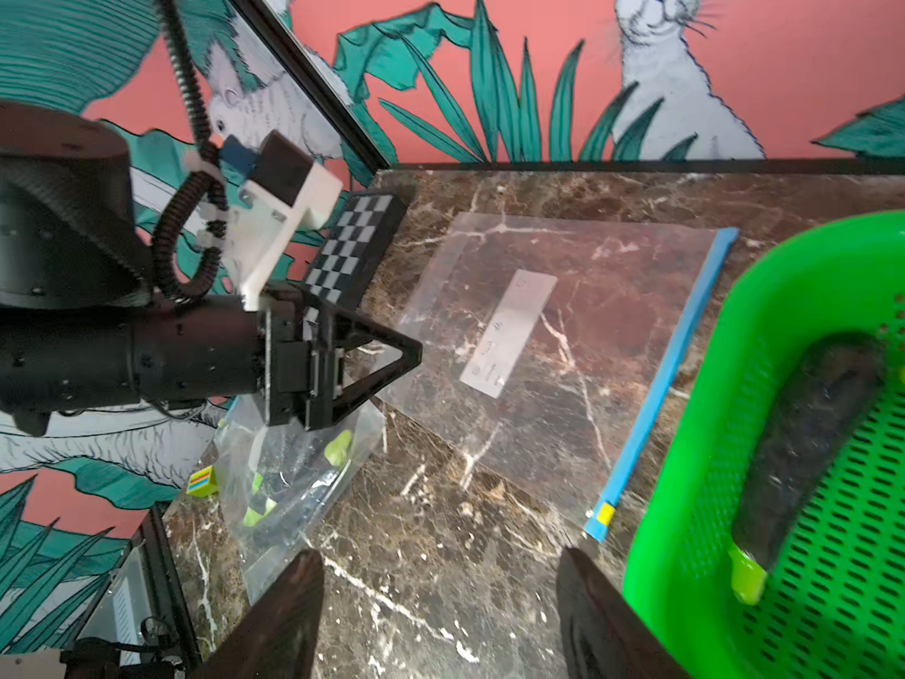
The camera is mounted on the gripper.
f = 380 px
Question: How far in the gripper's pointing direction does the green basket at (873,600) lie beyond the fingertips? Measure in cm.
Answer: 7

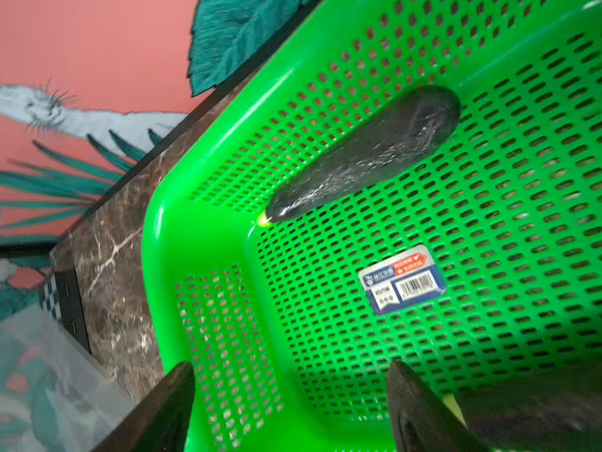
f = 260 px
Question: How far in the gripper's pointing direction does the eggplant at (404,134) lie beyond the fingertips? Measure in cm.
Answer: 10

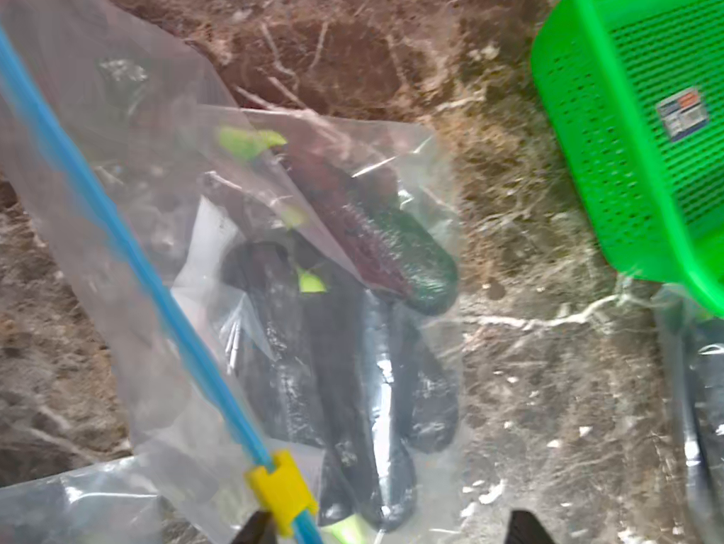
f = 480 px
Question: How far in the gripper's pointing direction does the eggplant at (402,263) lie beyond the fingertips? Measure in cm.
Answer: 23

